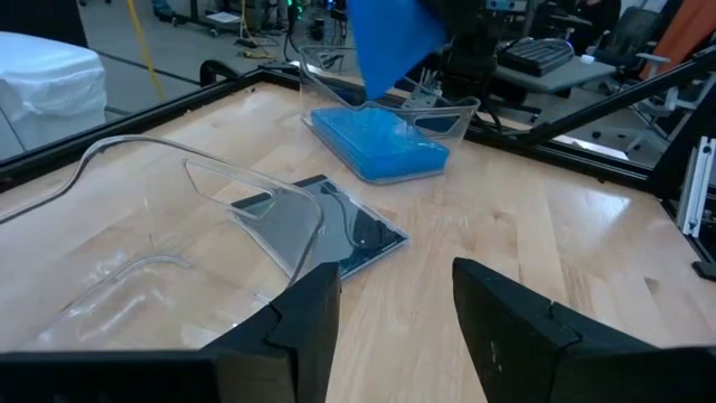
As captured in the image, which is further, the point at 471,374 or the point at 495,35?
the point at 495,35

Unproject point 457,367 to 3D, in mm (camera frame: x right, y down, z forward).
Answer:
(73, 123, 275)

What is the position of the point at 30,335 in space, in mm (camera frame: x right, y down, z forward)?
(-220, 86, 239)

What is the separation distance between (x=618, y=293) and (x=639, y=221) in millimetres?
209

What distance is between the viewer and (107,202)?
0.360 meters

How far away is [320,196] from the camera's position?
42.7 centimetres

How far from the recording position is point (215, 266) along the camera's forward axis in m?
0.316

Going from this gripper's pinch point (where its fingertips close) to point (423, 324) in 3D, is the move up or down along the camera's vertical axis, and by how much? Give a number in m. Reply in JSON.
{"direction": "down", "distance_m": 0.080}

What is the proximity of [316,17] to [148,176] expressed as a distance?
11.523 feet

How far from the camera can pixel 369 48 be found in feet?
1.210

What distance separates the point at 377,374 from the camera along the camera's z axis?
259 millimetres

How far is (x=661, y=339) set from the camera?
337 millimetres

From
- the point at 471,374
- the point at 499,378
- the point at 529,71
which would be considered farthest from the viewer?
the point at 529,71

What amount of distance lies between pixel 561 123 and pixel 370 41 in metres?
0.407

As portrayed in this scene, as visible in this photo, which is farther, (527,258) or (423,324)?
(527,258)

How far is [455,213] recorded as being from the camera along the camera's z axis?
452 mm

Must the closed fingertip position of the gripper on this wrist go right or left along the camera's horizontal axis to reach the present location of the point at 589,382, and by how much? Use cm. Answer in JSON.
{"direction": "right", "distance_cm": 2.3}

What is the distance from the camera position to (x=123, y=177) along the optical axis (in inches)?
15.60

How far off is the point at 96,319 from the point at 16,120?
1448mm

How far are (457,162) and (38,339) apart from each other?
52.1 centimetres

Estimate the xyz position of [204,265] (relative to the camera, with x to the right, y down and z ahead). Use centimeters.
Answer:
(-13.6, 5.2, 31.4)

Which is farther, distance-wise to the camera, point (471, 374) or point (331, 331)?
point (471, 374)

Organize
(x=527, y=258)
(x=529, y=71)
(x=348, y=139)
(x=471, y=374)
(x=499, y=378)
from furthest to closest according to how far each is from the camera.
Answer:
(x=529, y=71) > (x=348, y=139) > (x=527, y=258) > (x=471, y=374) > (x=499, y=378)

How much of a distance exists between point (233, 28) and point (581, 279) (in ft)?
15.724

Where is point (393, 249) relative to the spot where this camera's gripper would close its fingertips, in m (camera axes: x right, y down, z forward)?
(0.023, 0.025, 0.263)

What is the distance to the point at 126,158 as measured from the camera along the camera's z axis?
42.8 centimetres

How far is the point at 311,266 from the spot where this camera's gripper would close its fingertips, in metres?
0.234
